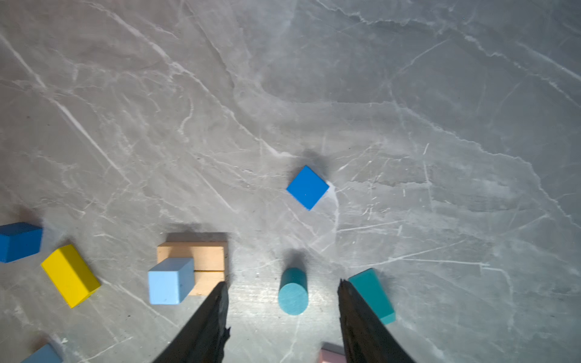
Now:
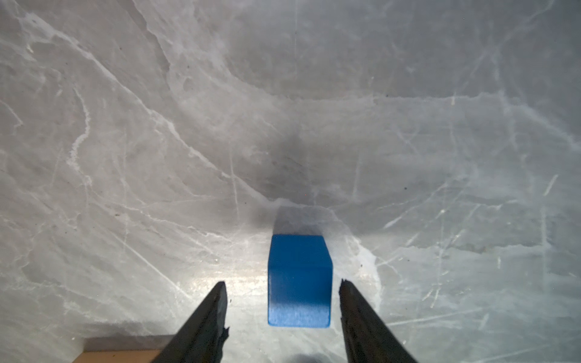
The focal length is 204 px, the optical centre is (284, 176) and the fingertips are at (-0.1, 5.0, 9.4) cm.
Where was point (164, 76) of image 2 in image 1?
[231, 90]
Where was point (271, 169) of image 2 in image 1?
[280, 136]
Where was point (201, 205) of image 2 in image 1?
[242, 154]
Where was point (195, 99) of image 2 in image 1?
[245, 101]
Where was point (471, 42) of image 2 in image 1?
[377, 78]
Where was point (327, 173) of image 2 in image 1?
[308, 139]
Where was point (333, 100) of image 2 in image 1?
[311, 103]
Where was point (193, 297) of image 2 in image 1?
[232, 208]
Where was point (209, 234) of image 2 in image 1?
[245, 171]
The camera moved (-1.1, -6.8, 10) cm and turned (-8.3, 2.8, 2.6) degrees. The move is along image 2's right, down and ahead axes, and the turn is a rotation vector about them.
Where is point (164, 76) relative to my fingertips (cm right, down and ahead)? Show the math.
Same point in image 1: (231, 90)
Lens distortion: small
With the camera's turn undone = (231, 90) rotated by (8.3, -2.8, -2.6) degrees = (211, 54)
Shift in x = 211 - 164 = 47 px
Pixels from centre = 211 - 284 = -73 px
Depth = (focal length × move right - pixels from centre × move ahead) / shift = (204 × (-1.1) - (-73) × 10) / 47 = (-224.4 - (-730)) / 47 = 505.6 / 47 = 10.8 cm
Right of the camera ≈ -6.3 cm
Down from the camera ≈ -4.9 cm
From the fingertips = (right, down, depth) - fingertips = (-6.3, -4.9, 10.8) - (-0.1, 5.0, 9.4) = (-6.2, -9.9, 1.4) cm
Is that point where the fingertips would close? no
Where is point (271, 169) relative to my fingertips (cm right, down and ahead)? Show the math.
Same point in image 1: (280, 136)
Lens distortion: small
With the camera's turn undone = (280, 136) rotated by (8.3, -2.8, -2.6) degrees = (267, 105)
Shift in y = 105 - 169 = -64 px
Pixels from centre = 105 - 176 = -71 px
Depth = (focal length × move down - pixels from centre × move ahead) / shift = (204 × (-6.8) - (-71) × 10) / (-64) = (-1387.2 - (-710)) / (-64) = -677.2 / (-64) = 10.6 cm
Right of the camera = (x - centre x) × depth / focal length = (271 - 284) × 10.6 / 204 = -0.7 cm
Down from the camera = (y - centre y) × depth / focal length = (169 - 176) × 10.6 / 204 = -0.4 cm
From the fingertips = (right, down, depth) - fingertips = (-0.7, -0.4, 10.6) - (-0.1, 5.0, 9.4) = (-0.6, -5.4, 1.2) cm
Is that point where the fingertips would close? no
